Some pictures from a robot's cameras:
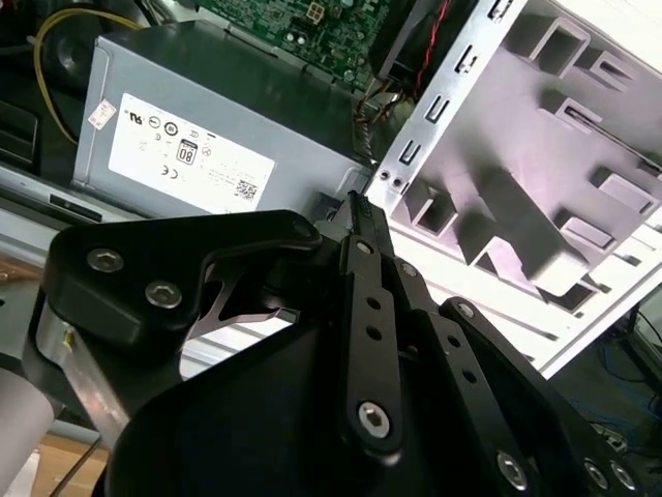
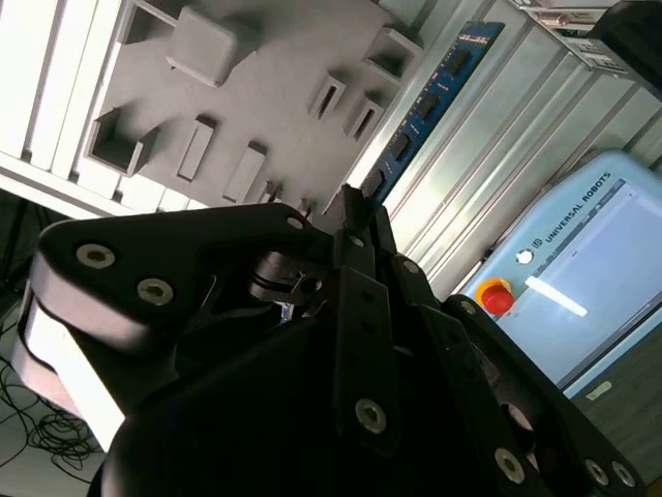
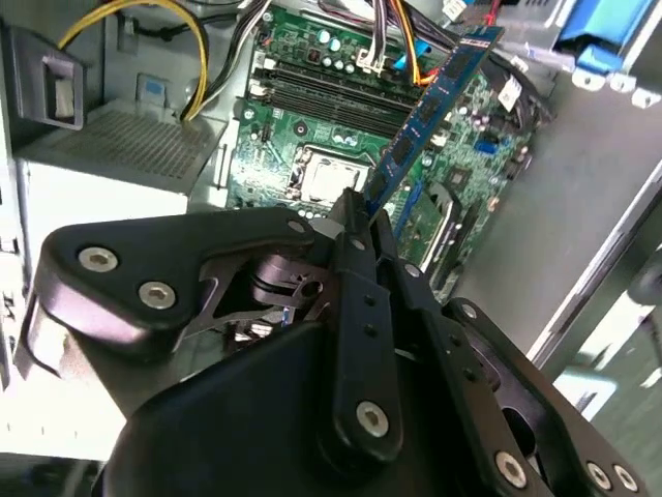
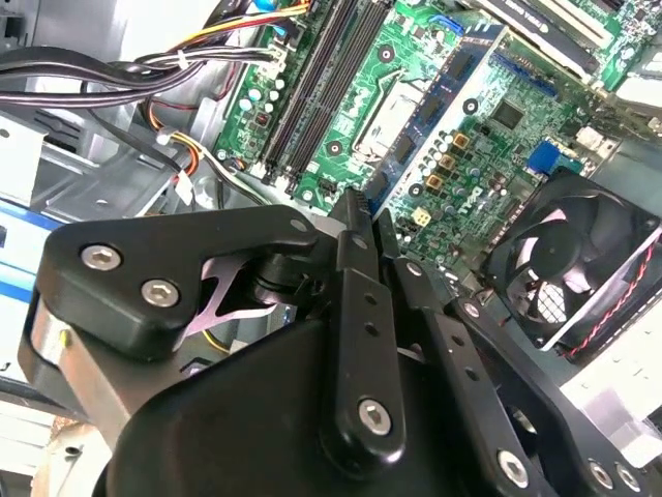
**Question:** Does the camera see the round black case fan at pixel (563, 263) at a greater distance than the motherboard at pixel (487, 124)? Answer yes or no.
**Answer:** No.

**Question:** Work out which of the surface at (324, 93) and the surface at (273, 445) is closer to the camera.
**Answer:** The surface at (273, 445).

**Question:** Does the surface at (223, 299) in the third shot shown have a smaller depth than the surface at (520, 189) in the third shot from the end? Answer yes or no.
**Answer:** Yes.

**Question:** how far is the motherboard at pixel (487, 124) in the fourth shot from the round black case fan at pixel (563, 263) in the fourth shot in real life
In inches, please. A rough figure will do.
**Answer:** About 5 in.

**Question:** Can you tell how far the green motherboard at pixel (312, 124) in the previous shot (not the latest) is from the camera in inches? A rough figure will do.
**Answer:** About 13 in.

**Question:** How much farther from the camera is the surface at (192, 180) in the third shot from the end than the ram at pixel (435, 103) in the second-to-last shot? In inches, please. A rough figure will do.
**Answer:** 9 in.

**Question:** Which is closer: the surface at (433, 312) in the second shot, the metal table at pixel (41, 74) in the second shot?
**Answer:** The surface at (433, 312) in the second shot.

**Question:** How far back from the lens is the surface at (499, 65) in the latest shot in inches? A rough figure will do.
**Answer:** About 11 in.

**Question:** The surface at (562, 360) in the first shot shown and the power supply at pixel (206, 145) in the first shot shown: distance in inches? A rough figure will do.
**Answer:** About 19 in.

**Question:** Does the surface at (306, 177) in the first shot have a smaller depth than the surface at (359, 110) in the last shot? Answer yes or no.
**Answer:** Yes.

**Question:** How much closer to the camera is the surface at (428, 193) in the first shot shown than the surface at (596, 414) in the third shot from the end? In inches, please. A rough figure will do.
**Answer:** 65 in.

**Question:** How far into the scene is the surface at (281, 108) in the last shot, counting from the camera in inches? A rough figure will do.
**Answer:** About 12 in.

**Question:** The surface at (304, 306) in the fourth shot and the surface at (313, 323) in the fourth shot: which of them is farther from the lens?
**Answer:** The surface at (304, 306) in the fourth shot.

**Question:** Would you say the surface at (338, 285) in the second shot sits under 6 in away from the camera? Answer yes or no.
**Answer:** Yes.

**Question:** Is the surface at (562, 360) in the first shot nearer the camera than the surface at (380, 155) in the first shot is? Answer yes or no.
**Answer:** No.

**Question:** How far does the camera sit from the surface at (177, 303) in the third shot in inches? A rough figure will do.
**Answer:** About 3 in.

